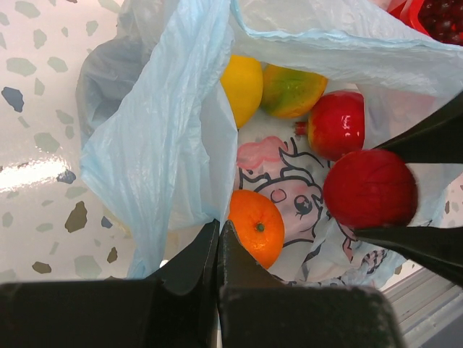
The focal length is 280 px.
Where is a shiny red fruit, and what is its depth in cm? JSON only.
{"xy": [336, 124], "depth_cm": 27.7}
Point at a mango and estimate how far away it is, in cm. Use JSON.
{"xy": [294, 90], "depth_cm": 26.6}
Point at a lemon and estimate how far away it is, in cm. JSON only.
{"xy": [241, 85], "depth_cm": 24.0}
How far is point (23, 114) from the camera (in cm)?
22.7
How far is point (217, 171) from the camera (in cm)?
13.5
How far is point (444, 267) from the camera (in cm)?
17.2
